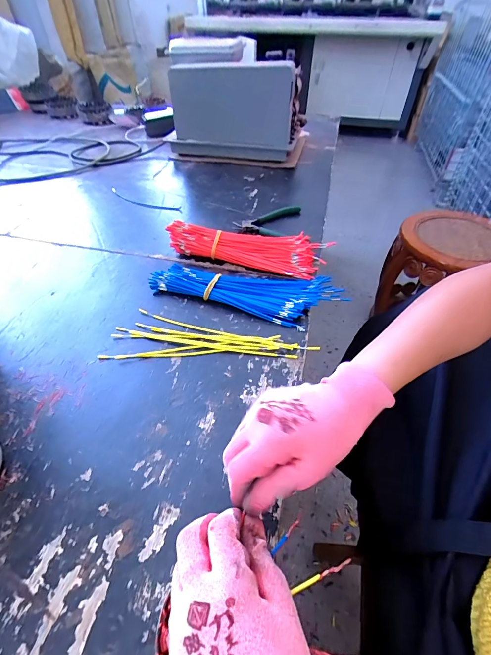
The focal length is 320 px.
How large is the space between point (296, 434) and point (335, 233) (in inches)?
62.52

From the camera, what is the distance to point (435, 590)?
13.10 inches

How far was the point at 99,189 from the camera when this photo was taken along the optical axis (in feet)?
2.492

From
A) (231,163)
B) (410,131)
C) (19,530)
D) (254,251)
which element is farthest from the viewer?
(410,131)

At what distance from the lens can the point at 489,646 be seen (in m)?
0.269

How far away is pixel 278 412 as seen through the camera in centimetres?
25.2

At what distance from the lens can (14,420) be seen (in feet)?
1.200

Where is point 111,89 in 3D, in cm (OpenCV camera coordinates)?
(-77.4, -137.2, 186.6)

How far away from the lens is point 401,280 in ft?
3.942

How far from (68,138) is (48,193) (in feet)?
1.189

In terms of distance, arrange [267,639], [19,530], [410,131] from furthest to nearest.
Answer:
1. [410,131]
2. [19,530]
3. [267,639]

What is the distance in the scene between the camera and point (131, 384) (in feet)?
1.298

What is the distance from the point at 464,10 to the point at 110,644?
8.953 feet

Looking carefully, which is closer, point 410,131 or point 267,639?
point 267,639

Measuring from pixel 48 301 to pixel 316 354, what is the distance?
0.826 m

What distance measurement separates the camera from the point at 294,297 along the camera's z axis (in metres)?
0.473

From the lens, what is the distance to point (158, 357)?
16.65 inches

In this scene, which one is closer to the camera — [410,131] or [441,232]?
[441,232]

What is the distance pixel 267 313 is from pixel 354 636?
683 millimetres

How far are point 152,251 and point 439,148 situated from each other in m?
1.825

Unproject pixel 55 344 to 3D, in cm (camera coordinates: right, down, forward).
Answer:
(-26.0, 2.3, 44.2)

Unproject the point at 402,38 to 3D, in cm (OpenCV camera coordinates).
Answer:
(86.2, -158.1, 177.0)

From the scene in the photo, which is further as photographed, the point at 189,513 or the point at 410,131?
the point at 410,131
